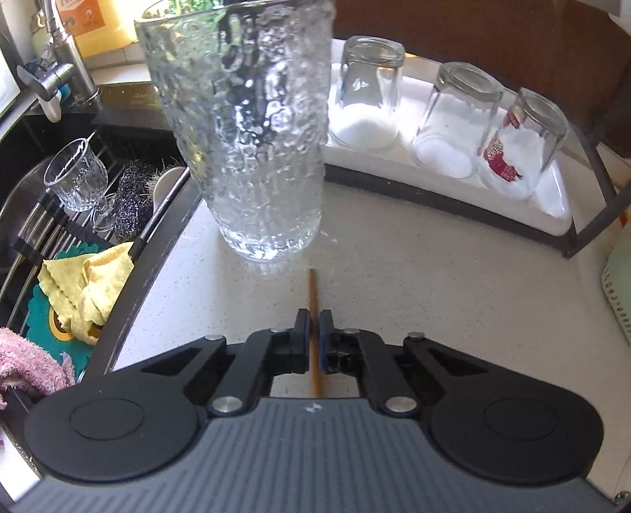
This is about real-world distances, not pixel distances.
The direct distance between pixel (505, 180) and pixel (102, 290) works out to 336 mm.
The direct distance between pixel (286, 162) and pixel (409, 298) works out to 114 mm.
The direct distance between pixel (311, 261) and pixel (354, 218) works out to 46 mm.
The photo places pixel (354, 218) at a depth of 210 mm.
